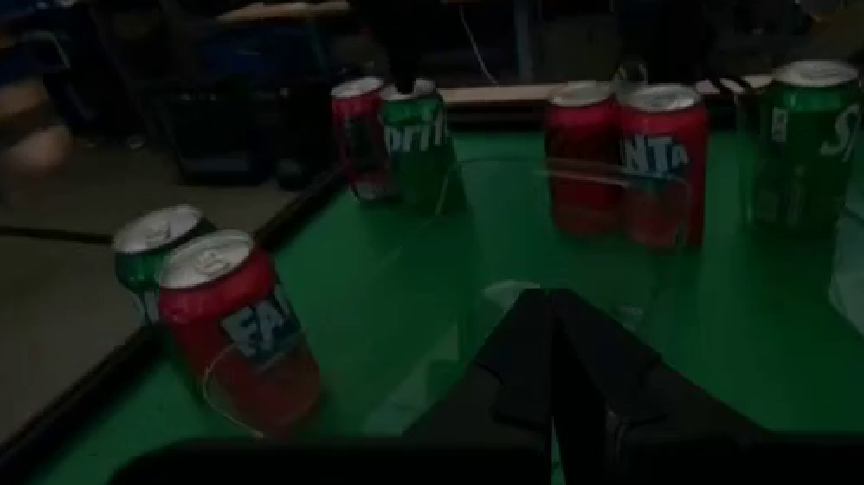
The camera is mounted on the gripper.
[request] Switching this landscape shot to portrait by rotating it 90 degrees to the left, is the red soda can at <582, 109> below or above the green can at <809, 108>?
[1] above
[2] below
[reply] 2
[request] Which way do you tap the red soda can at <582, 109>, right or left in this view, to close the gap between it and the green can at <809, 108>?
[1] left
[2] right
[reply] 2
